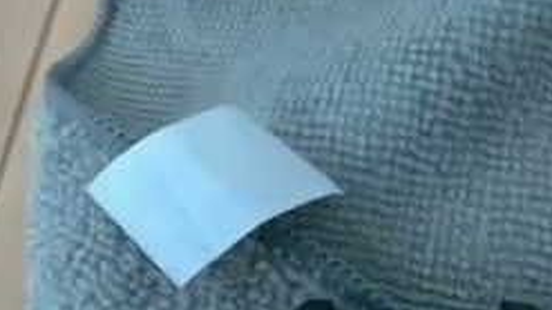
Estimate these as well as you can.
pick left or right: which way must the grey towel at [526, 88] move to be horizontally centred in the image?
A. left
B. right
A. left
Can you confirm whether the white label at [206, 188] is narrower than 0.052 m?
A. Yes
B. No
A. Yes
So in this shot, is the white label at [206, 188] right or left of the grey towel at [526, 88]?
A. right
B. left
B. left
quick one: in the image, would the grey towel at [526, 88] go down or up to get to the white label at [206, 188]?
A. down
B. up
A. down
